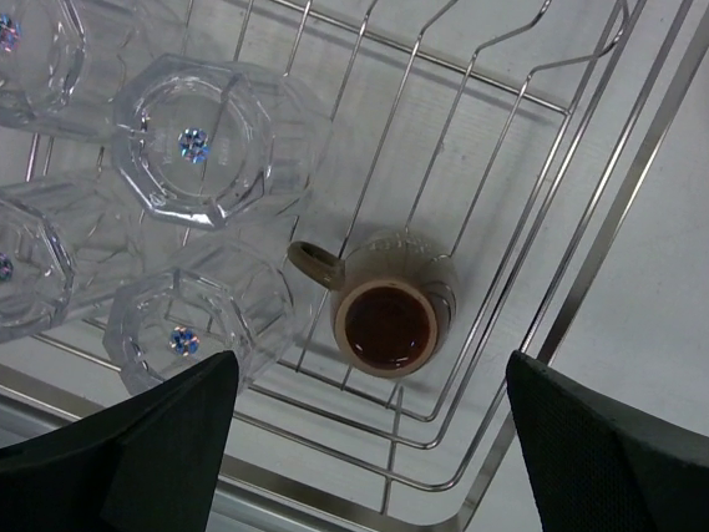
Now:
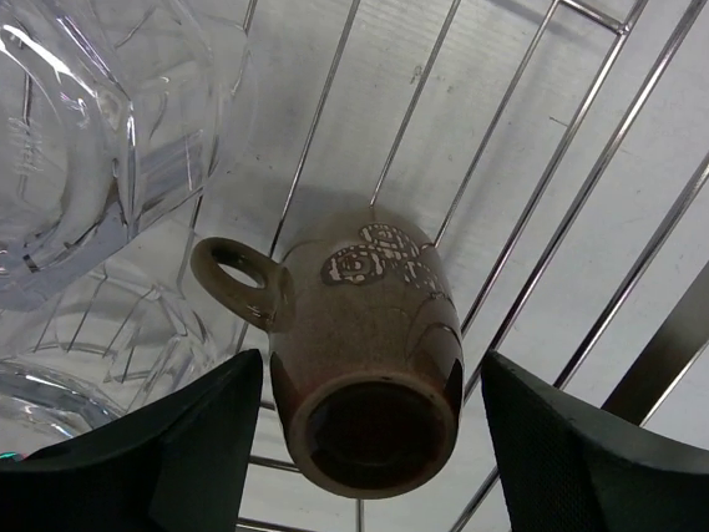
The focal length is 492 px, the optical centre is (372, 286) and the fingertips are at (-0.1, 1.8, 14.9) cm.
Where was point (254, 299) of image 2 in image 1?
[326, 272]
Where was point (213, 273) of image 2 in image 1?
[302, 257]
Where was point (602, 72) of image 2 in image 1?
[557, 140]
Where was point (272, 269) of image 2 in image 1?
[336, 261]
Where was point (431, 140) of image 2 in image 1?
[450, 188]
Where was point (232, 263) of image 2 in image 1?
[313, 255]
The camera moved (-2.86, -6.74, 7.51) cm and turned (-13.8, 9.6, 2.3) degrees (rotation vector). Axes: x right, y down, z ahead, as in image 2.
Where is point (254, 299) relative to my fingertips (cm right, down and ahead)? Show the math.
Same point in image 1: (326, 272)
Lens distortion: small
Corrected for the turn = (326, 272) rotated by (13.8, -9.6, -2.3) degrees = (234, 151)
Disparity in y = 151 - 299 = -148 px
Pixels from centre = 151 - 286 = -135 px
Depth = (focal length × move down - pixels from centre × move ahead) / disparity = (492 × (-6.74) - (-135) × 7.51) / (-148) = (-3316.08 - (-1013.85)) / (-148) = -2302.23 / (-148) = 15.6 cm
Right of the camera = (x - centre x) × depth / focal length = (254 - 372) × 15.6 / 492 = -3.7 cm
Down from the camera = (y - centre y) × depth / focal length = (299 - 286) × 15.6 / 492 = 0.4 cm
Offset = (right, down, depth) - fingertips = (-3.7, 0.4, 15.6) - (-0.1, 1.8, 14.9) = (-3.6, -1.4, 0.7) cm
Between the fingers? maybe
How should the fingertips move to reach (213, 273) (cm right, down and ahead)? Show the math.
Same point in image 1: (302, 257)
Lens distortion: small
Corrected for the turn = (302, 257) rotated by (13.8, -9.6, -2.3) degrees = (206, 135)
Disparity in y = 135 - 273 = -138 px
Pixels from centre = 135 - 286 = -151 px
Depth = (focal length × move down - pixels from centre × move ahead) / disparity = (492 × (-6.74) - (-151) × 7.51) / (-138) = (-3316.08 - (-1134.01)) / (-138) = -2182.07 / (-138) = 15.8 cm
Right of the camera = (x - centre x) × depth / focal length = (213 - 372) × 15.8 / 492 = -5.1 cm
Down from the camera = (y - centre y) × depth / focal length = (273 - 286) × 15.8 / 492 = -0.4 cm
Offset = (right, down, depth) - fingertips = (-5.1, -0.4, 15.8) - (-0.1, 1.8, 14.9) = (-5.0, -2.2, 0.9) cm
Between the fingers? no
